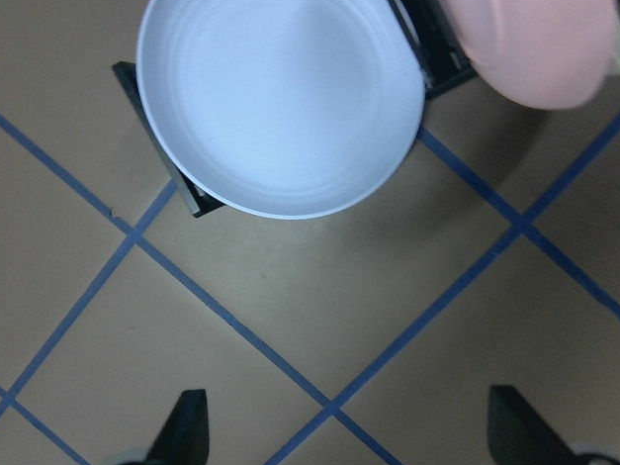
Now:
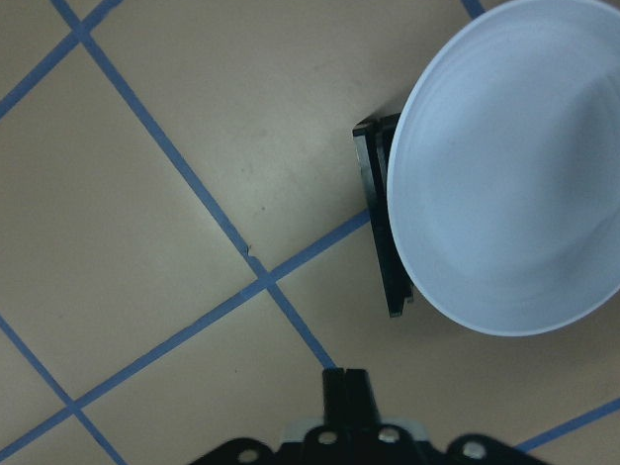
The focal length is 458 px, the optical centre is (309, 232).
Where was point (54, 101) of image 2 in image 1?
out of view
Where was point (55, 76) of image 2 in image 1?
out of view
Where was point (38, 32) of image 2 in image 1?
out of view
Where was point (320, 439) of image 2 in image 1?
on the gripper
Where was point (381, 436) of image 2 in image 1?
on the gripper
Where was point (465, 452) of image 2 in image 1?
on the gripper
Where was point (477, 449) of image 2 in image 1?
on the gripper
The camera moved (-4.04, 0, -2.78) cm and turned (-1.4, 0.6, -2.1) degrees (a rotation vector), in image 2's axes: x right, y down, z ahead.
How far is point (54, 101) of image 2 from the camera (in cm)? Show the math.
In image 1: out of view, so can't triangulate
Estimated depth ~ 34.1 cm
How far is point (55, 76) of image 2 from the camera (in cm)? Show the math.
In image 1: out of view, so can't triangulate
Estimated depth ~ 33.6 cm
